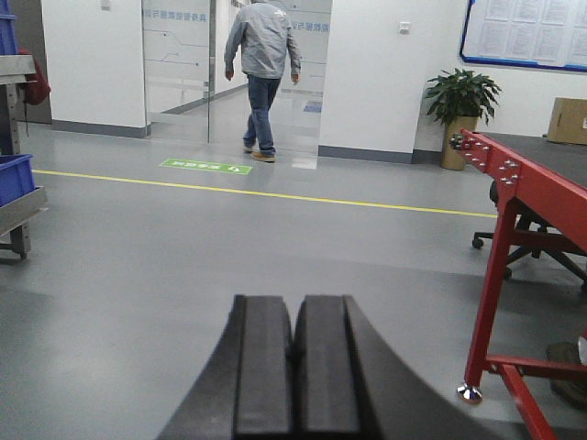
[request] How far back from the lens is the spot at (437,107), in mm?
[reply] 4246 mm from the camera.
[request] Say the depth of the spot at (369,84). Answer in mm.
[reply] Approximately 4251 mm.
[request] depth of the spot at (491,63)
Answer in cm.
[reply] That's 429.2 cm.
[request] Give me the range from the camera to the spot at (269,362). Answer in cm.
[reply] About 8.8 cm.
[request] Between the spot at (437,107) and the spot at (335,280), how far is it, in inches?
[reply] My estimate is 109.1 in.
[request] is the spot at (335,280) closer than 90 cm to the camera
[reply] No.
